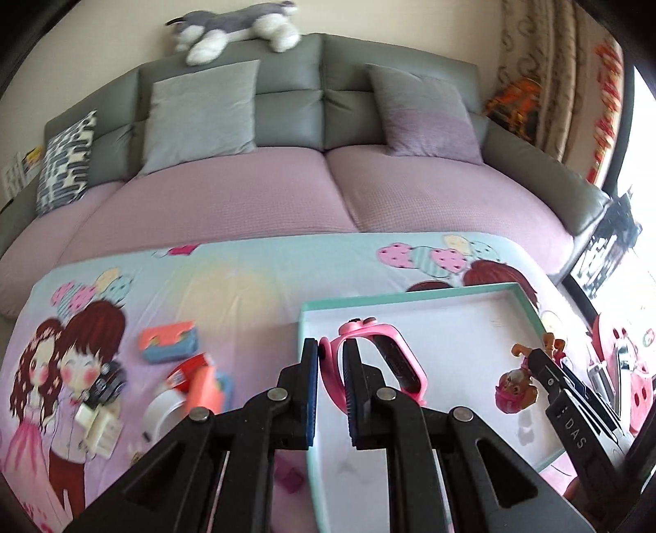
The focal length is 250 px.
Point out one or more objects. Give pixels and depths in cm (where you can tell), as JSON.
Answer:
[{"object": "tray", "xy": [451, 311], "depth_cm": 28.1}, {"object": "cartoon-printed cloth", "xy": [230, 279], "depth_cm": 31.2}, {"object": "pink watch", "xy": [379, 361]}]

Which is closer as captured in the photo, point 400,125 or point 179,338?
point 179,338

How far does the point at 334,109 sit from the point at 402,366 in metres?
0.925

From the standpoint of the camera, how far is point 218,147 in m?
0.630

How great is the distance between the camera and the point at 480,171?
0.692m

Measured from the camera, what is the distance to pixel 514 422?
0.180 meters

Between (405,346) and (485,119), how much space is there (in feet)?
4.225

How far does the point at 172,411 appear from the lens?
172mm

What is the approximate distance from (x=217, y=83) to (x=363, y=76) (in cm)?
52.9

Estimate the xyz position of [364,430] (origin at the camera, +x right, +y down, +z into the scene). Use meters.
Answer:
(0.011, 0.043, 0.064)

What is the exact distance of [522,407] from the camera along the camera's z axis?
0.440ft

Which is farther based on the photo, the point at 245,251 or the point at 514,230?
the point at 514,230

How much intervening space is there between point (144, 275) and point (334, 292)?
286 millimetres

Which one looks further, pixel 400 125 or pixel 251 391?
pixel 400 125

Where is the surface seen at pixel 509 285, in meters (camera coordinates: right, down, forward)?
(0.247, 0.004, 0.278)

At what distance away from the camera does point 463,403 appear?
0.669 feet

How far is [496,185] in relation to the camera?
0.619 metres

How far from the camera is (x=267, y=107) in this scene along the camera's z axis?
70.9cm
